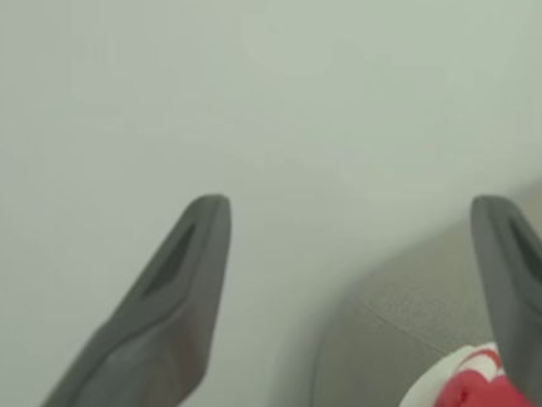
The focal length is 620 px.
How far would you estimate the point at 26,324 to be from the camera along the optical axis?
1.813ft

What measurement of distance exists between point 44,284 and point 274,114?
256 millimetres

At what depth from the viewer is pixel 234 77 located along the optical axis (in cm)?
58.3

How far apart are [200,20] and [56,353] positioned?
31.3cm

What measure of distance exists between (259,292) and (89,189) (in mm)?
238

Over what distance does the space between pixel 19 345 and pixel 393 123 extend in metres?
0.45

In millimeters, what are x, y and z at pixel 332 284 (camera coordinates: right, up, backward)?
(77, -100, -769)

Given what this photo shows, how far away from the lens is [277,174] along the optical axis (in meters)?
0.66

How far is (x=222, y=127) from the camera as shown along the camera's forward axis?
0.60 metres

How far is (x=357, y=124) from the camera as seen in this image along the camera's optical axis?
2.298 feet

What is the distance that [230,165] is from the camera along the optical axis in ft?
2.03

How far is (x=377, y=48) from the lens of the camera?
67.9cm

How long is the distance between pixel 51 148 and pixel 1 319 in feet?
0.47

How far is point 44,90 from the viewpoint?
491mm

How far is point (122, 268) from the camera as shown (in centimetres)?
58.7

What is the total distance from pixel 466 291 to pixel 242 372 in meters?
0.27

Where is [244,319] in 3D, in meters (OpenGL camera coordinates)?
(-0.025, -0.125, -0.700)

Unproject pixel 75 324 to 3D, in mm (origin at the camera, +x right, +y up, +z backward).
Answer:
(-166, -104, -579)
